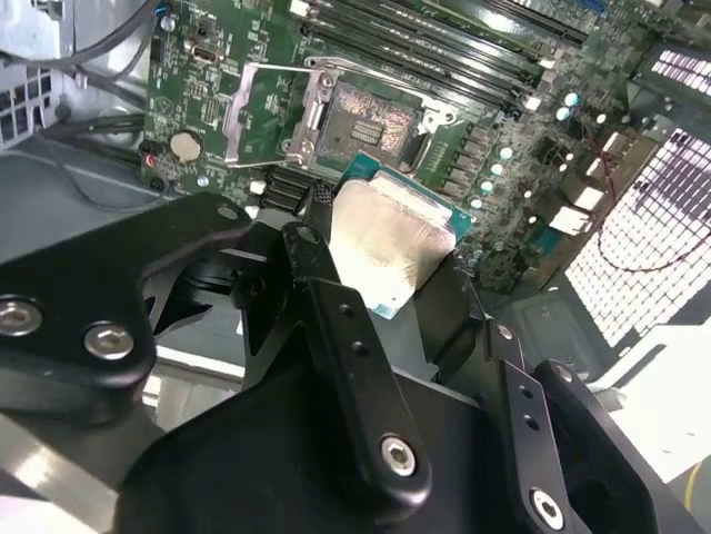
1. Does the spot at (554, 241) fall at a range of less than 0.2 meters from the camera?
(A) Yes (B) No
(B) No
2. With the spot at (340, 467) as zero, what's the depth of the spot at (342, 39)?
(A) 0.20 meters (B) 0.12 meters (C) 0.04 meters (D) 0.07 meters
(A) 0.20 meters
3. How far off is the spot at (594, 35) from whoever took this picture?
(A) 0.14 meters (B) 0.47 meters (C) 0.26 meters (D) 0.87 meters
(C) 0.26 meters
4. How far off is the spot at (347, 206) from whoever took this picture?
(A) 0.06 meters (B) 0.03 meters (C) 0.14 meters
(C) 0.14 meters
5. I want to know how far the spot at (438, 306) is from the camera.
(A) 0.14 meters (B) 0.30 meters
(A) 0.14 meters
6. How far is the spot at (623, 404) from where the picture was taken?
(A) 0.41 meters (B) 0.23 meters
(B) 0.23 meters
